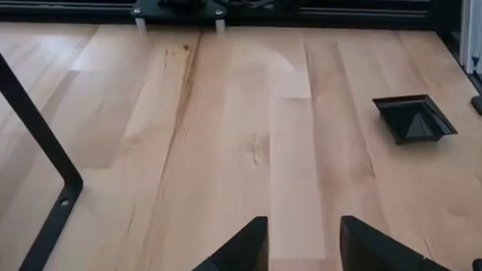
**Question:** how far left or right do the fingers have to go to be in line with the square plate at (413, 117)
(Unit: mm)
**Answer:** right by 125 millimetres

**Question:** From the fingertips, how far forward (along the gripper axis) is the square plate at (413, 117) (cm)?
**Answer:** about 23.3 centimetres

